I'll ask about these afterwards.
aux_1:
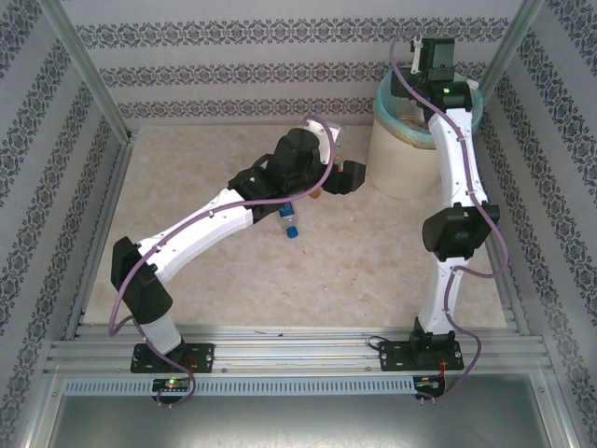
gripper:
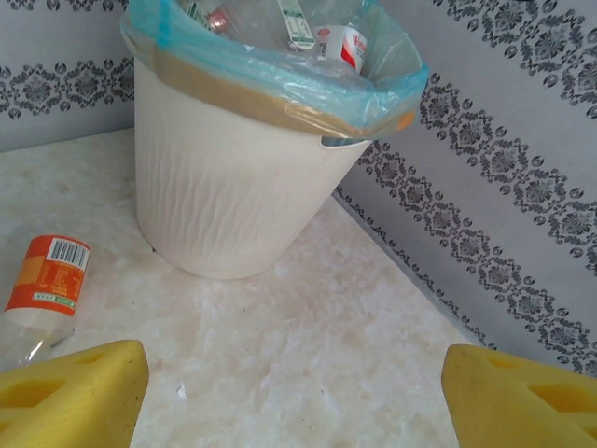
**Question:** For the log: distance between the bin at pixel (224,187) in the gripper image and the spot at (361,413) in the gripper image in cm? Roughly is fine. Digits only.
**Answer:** 31

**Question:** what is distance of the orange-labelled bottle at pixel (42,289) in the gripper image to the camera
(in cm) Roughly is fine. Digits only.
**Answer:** 33

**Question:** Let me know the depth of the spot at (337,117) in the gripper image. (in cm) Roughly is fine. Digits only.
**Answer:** 25

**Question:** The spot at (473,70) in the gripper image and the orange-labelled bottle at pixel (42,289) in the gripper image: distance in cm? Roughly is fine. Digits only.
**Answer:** 56

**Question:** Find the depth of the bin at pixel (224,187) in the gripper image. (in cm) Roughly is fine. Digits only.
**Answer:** 32

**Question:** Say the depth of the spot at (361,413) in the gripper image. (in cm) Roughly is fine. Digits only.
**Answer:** 43

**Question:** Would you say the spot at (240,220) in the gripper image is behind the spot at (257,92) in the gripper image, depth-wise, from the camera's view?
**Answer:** yes

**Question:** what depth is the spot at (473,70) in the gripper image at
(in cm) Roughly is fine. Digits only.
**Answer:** 49

